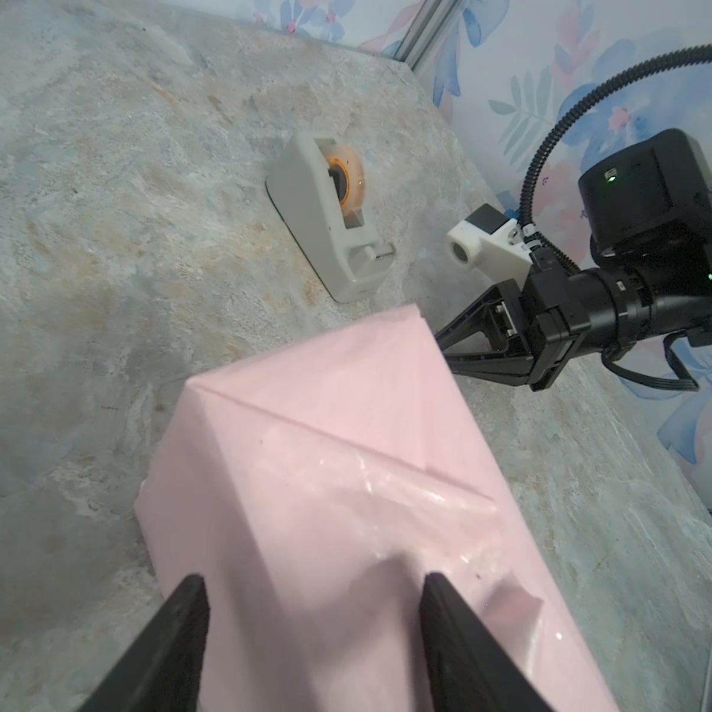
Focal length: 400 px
The gripper-frame move from the fingertips to the parcel at pixel x=343, y=493 is 0.6 cm to the right, 2.1 cm up and 0.7 cm forward.
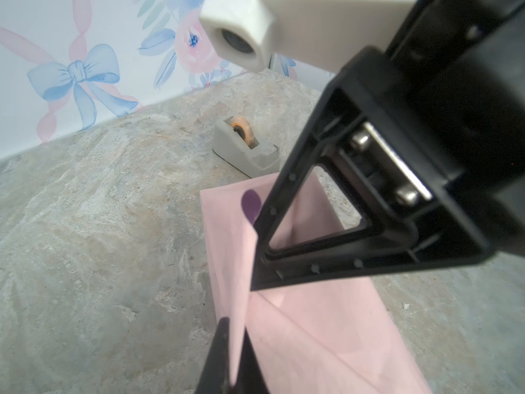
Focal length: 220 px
The gripper-frame move from the fingertips to the grey tape dispenser at pixel x=244, y=142 is 1.6 cm to the right, 0.8 cm up and 28.0 cm forward.
